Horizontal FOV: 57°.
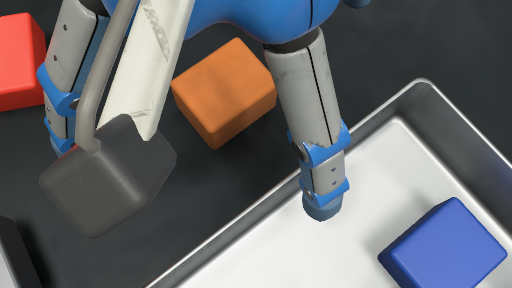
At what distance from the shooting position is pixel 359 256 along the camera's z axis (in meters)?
0.267

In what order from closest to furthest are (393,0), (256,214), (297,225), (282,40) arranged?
(282,40), (256,214), (297,225), (393,0)

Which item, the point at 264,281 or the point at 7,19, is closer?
the point at 264,281

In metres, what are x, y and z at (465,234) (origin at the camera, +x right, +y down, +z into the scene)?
(0.108, 0.047, 0.243)

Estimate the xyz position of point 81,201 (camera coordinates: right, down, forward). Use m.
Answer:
(-0.035, 0.011, 0.093)

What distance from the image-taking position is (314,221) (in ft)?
0.893

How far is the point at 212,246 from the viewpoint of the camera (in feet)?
0.773

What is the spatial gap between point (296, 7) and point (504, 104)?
0.762ft

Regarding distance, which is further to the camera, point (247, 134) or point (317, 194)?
point (247, 134)

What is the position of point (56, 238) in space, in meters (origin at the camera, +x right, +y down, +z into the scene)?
(-0.114, 0.054, 0.268)

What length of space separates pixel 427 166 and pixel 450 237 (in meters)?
0.055

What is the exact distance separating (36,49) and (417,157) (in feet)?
0.788

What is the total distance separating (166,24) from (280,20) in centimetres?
3.2

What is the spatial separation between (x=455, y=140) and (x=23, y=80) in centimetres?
24.7

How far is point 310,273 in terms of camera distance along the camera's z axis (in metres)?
0.263

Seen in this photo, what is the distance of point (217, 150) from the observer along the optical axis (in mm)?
287

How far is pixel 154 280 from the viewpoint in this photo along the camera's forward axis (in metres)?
0.214

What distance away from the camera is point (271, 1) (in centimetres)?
12.3

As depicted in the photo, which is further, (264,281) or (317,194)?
(264,281)

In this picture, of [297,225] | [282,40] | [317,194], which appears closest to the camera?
[282,40]

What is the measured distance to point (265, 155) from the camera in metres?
0.287

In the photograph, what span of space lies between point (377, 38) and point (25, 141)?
0.234 meters

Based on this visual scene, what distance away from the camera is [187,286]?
0.259 meters
